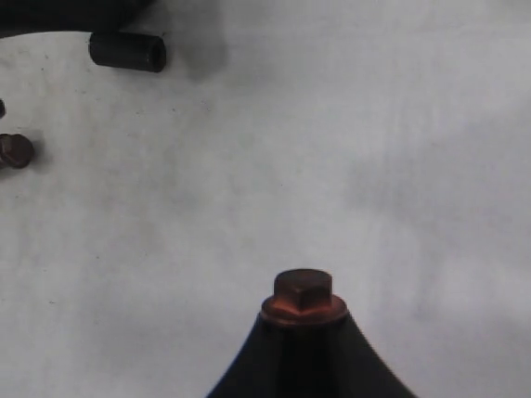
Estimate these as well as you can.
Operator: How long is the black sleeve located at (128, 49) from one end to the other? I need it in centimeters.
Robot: approximately 3.8 cm
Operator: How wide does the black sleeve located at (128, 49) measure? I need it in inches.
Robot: approximately 0.7 in
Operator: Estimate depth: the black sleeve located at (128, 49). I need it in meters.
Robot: approximately 0.223 m
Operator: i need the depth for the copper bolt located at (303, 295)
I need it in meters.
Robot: approximately 0.097 m
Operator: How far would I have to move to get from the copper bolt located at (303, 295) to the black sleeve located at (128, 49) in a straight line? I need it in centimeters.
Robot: approximately 17.9 cm
